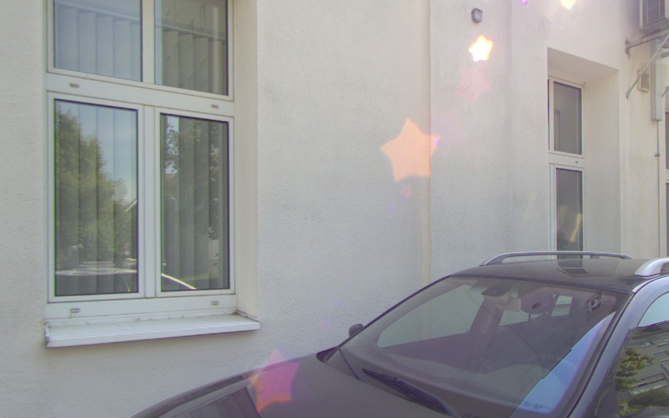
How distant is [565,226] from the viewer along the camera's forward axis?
5.77 m

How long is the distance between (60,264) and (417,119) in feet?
8.86

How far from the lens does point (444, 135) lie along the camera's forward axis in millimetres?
3932

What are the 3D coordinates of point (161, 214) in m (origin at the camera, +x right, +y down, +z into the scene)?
(-1.27, 0.04, 3.87)

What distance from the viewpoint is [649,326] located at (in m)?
2.42

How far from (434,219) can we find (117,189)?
231 centimetres

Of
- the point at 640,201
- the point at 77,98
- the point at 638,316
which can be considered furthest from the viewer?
the point at 640,201

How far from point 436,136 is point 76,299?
2.65 meters

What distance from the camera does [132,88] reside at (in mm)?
3387

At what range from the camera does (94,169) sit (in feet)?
12.2

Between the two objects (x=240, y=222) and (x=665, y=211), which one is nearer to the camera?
(x=240, y=222)

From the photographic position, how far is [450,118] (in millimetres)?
4007

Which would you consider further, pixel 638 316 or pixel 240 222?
pixel 240 222

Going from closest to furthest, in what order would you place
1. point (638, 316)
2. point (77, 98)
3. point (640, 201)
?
1. point (638, 316)
2. point (77, 98)
3. point (640, 201)

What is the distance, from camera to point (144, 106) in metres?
3.40

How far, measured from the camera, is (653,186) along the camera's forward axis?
5.53 m

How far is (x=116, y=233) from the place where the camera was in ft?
12.2

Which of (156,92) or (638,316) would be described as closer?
(638,316)

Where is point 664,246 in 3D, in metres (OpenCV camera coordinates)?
(4.46, 0.48, 6.65)

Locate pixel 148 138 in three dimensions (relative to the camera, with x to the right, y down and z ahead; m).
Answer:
(-1.18, -0.43, 3.40)

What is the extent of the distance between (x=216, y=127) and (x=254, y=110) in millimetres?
650

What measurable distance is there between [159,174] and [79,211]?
0.59 metres

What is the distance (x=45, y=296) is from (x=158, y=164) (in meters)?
1.16
